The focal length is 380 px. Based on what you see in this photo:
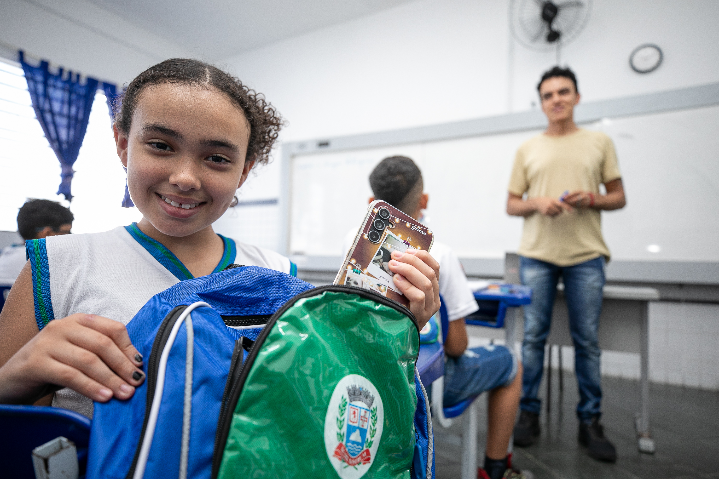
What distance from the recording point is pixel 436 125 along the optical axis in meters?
3.57

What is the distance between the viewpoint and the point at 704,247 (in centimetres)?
260

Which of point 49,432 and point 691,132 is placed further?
point 691,132

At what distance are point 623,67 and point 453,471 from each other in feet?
10.2

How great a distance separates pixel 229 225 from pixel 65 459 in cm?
477

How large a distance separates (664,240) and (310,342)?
3199mm

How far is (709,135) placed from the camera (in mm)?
2629

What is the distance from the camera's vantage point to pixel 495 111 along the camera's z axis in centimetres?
337

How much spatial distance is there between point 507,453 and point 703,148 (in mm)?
2627

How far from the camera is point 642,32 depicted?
2.88m

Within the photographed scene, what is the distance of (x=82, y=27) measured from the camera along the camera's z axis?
3.75 meters

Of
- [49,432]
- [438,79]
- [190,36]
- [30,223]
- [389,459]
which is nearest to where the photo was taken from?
[49,432]

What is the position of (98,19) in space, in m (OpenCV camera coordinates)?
(-2.61, -2.19, 3.84)

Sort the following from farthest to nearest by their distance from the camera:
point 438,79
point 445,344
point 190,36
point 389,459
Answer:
point 190,36, point 438,79, point 445,344, point 389,459

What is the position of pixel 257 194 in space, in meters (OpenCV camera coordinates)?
(-1.25, -0.55, 4.70)

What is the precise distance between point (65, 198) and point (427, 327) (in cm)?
384

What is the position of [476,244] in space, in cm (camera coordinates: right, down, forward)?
(102, 5, 336)

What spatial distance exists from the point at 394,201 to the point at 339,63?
3453 mm

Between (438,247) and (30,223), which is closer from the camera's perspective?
(438,247)

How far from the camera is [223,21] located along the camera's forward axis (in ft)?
13.6

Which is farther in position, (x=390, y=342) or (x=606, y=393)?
(x=606, y=393)

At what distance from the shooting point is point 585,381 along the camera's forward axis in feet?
6.00

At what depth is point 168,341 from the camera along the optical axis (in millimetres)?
378
